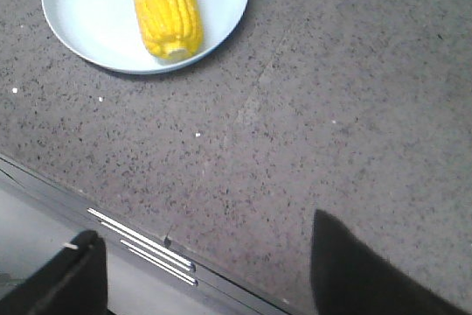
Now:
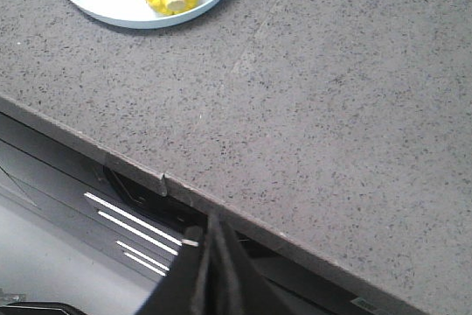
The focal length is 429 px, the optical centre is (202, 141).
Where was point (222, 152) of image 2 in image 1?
[225, 212]
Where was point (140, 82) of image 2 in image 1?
[141, 134]
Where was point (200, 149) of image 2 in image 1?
[203, 208]
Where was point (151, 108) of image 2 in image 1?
[153, 164]
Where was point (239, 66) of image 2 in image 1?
[242, 116]
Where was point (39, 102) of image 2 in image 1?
[38, 158]
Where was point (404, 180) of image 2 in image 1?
[409, 244]
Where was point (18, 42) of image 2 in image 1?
[14, 89]
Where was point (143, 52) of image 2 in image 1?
[144, 99]
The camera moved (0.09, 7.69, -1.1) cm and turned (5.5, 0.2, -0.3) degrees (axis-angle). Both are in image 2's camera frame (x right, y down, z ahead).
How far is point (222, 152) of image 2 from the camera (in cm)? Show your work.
In image 1: (225, 212)
Lens distortion: small
Corrected for the turn = (225, 212) rotated by (-5.5, -0.2, 0.3) degrees = (223, 255)
Shift in y = 255 - 152 = 103 px
Pixels from centre = 255 - 141 = 114 px
Depth = (focal length · move down - pixels from centre · move ahead) / shift = (429 · 7.69 - 114 · (-1.1)) / 103 = (3299.01 - (-125.4)) / 103 = 3424.41 / 103 = 33.2 cm
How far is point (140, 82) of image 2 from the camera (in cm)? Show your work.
In image 1: (141, 134)
Lens distortion: small
Corrected for the turn = (141, 134) rotated by (-5.5, -0.2, 0.3) degrees = (139, 175)
Shift in y = 175 - 82 = 93 px
Pixels from centre = 175 - 141 = 34 px
Depth = (focal length · move down - pixels from centre · move ahead) / shift = (429 · 7.69 - 34 · (-1.1)) / 93 = (3299.01 - (-37.4)) / 93 = 3336.41 / 93 = 35.9 cm
